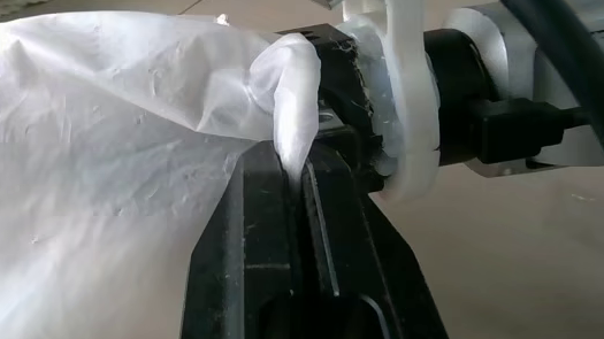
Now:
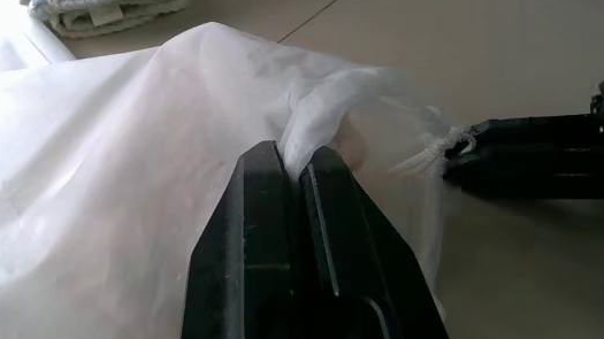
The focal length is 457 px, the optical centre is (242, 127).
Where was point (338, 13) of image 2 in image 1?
[211, 7]
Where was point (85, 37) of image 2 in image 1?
out of view
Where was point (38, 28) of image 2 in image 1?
out of view
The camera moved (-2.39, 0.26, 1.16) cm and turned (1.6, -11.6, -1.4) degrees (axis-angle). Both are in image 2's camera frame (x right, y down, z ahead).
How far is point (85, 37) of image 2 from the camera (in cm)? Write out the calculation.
In image 1: out of view, so can't triangulate
Depth ≈ 34.9 cm
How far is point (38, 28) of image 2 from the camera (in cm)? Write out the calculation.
In image 1: out of view, so can't triangulate
Depth ≈ 33.4 cm
